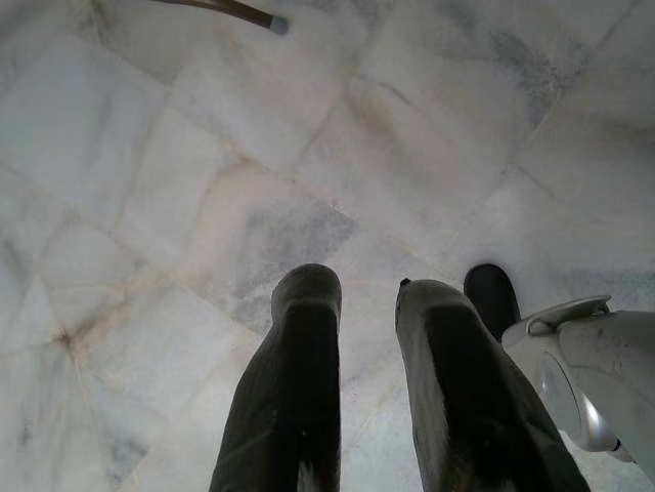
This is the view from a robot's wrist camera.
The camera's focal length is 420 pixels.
<question>Guess how far the pale floor tiles @ (x=154, y=154) is from the lens. (Unit: m) Number only.</question>
<answer>0.749</answer>
<question>depth of the spot at pixel (x=556, y=250)
(Unit: m) Number only.</question>
<answer>0.607</answer>
<question>From the camera's point of view, is the spot at pixel (x=43, y=473) or the spot at pixel (x=302, y=46) farther away?</question>
<answer>spot at pixel (x=43, y=473)</answer>
<question>What's the length of the vector from the pale floor tiles @ (x=154, y=154) to the spot at pixel (x=83, y=263)? (Unit: m) Number only.</question>
<answer>0.256</answer>
